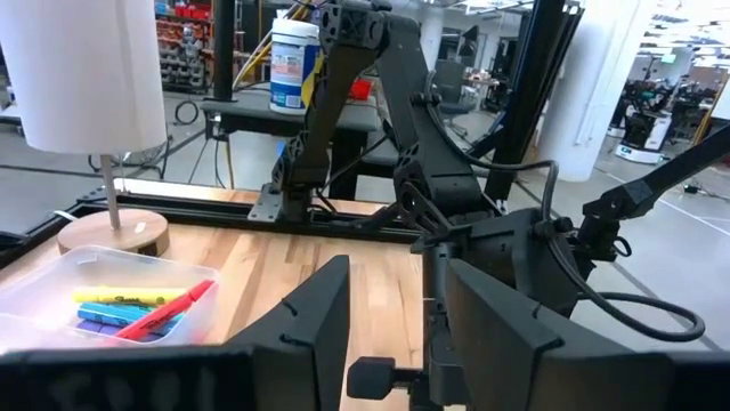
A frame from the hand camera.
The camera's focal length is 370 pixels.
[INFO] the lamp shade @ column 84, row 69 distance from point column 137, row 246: 24cm
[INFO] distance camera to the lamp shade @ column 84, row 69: 40cm
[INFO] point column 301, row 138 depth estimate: 59cm
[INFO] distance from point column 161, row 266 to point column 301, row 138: 27cm
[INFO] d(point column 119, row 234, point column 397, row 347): 43cm
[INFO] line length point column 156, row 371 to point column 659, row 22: 570cm
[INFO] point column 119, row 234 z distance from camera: 54cm
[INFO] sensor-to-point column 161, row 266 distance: 44cm
